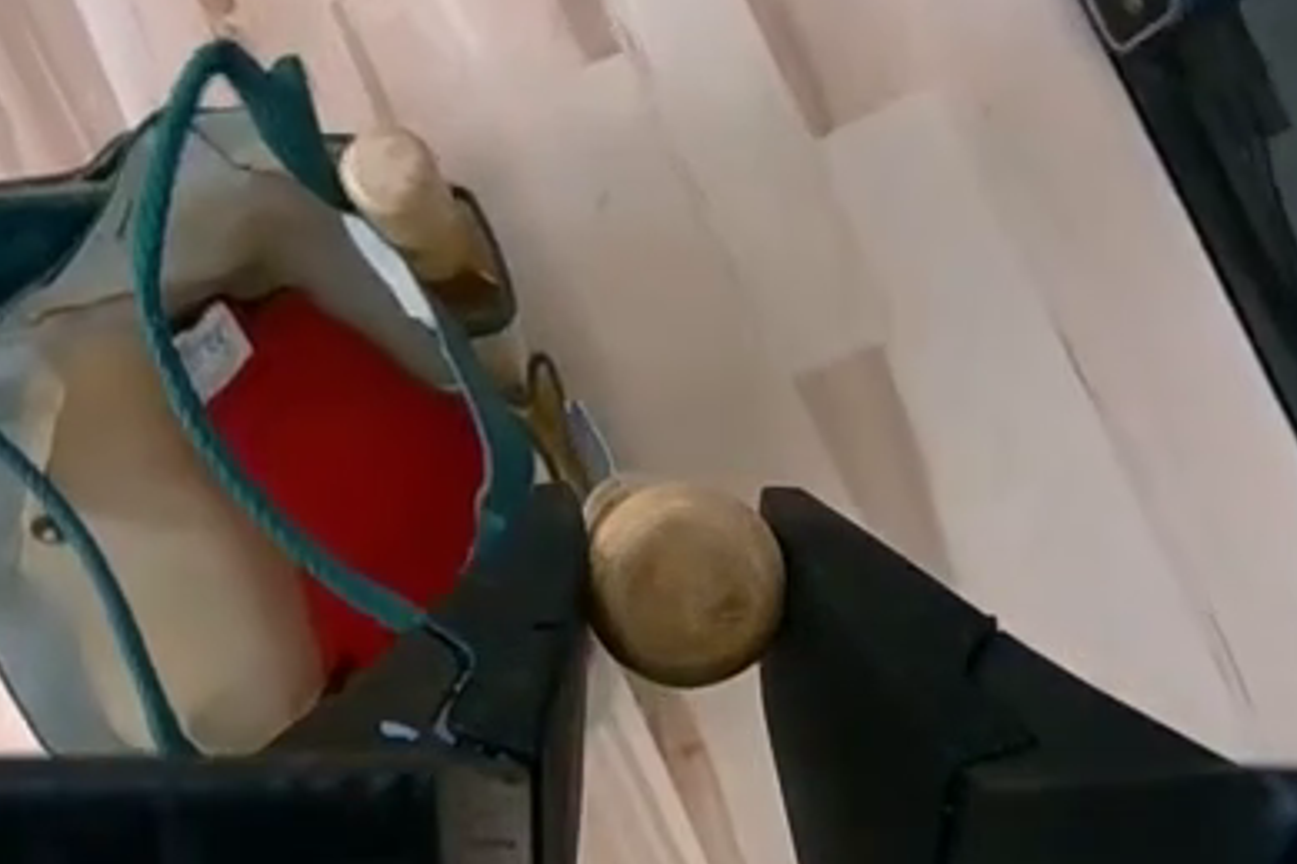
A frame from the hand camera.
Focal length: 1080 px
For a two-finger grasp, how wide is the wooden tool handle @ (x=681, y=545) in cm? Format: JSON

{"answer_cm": 1.6}

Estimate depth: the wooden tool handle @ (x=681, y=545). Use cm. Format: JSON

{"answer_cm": 8.8}

